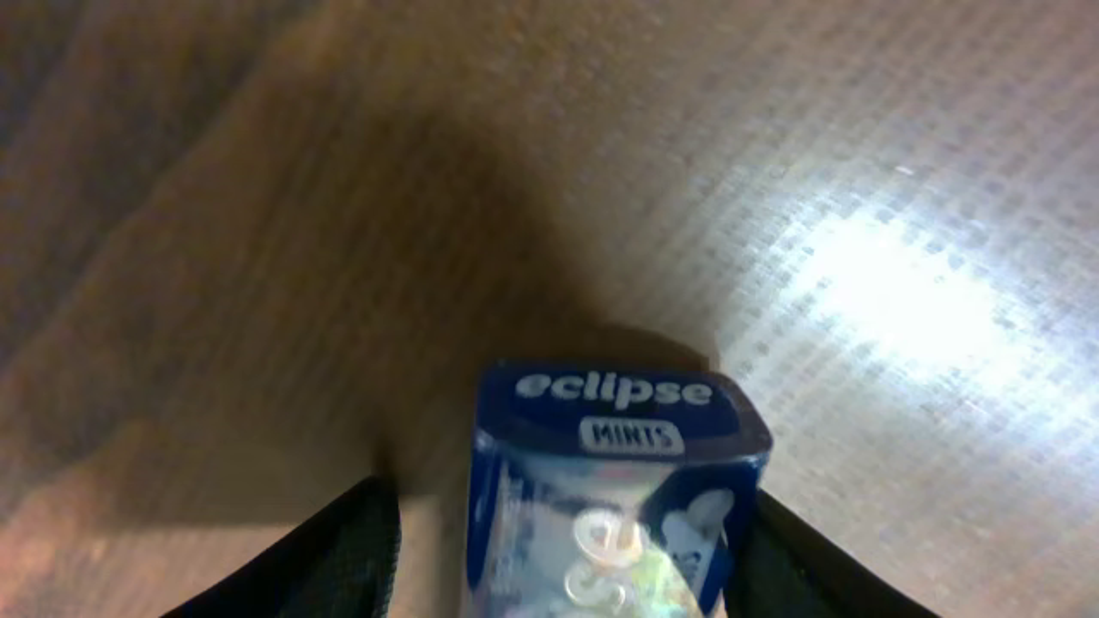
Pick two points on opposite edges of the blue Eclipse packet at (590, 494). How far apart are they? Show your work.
Physical size: about 3.8 cm
Endpoints: (469, 488), (752, 503)
Size in pixels = sqrt((752 - 469)^2 + (503 - 488)^2) = 283 px
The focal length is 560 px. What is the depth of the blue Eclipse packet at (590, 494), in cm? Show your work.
Distance = focal length * physical size / size in pixels = 560 * 3.8 / 283 = 7.5 cm
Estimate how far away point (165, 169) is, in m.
0.075
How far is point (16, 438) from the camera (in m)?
0.090
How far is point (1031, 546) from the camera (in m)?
0.112
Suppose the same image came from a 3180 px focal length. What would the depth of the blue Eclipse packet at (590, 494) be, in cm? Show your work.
Distance = focal length * physical size / size in pixels = 3180 * 3.8 / 283 = 42.7 cm
